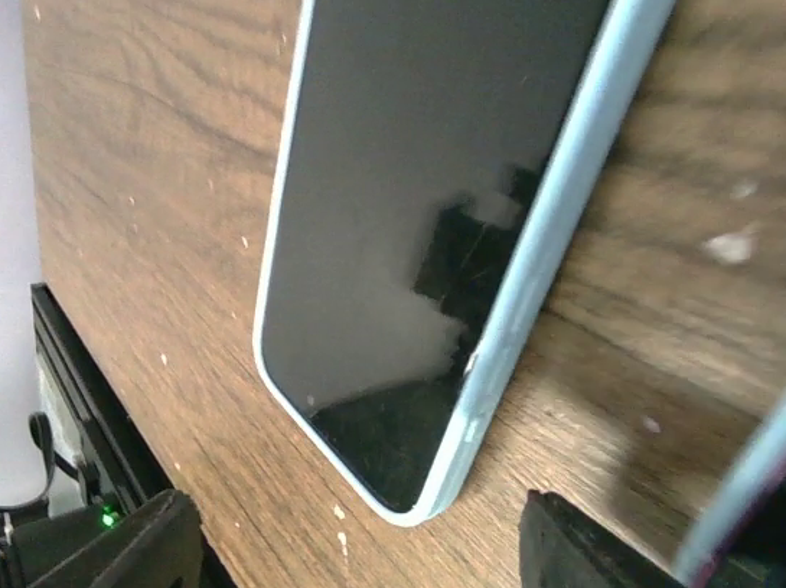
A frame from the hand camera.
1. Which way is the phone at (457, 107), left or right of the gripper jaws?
right
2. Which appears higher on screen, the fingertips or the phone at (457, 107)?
the phone at (457, 107)
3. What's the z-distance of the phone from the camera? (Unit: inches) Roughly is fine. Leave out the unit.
4
